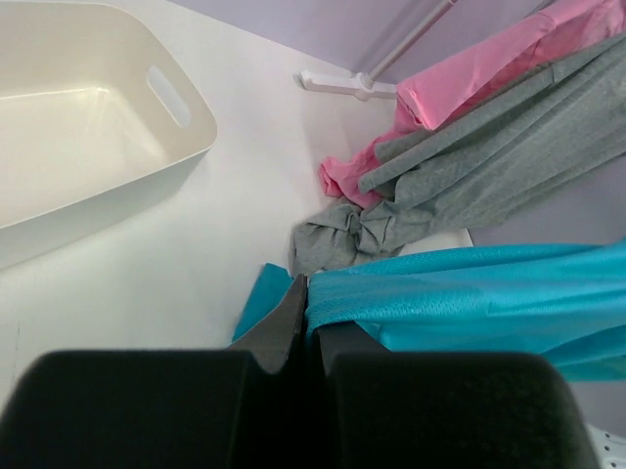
[request] Distance of the spot at pixel (30, 249) from the lens?
A: 16.7 cm
B: 8.0 cm
C: 34.9 cm
[reply] C
[request] Judging from the image, how far is the spot at pixel (247, 113) from the spot at pixel (452, 22)?
A: 49.5 cm
B: 86.2 cm
[reply] A
[request] What's the depth to the spot at pixel (70, 15)?
A: 19.0 cm
B: 9.1 cm
C: 39.5 cm
[reply] C
[request] does the spot at pixel (22, 453) sit closer to the lens than the spot at pixel (55, 308) does
A: No
B: Yes
[reply] B
[request] What's the z-distance of the spot at pixel (452, 22) from the camera?
A: 117.5 cm
B: 79.1 cm
[reply] B
[request] Estimate how far from the lens the spot at pixel (247, 113) is.
A: 9.5 cm
B: 63.3 cm
C: 17.8 cm
D: 33.6 cm
[reply] B
[request] Please compute the straight-line distance between the spot at pixel (55, 308) and the spot at pixel (22, 453).
A: 139.0 cm
B: 254.7 cm
C: 75.8 cm
D: 41.4 cm
[reply] D
[request] how about the spot at pixel (400, 63), is it farther than 52 cm from the camera
A: Yes
B: No
[reply] A
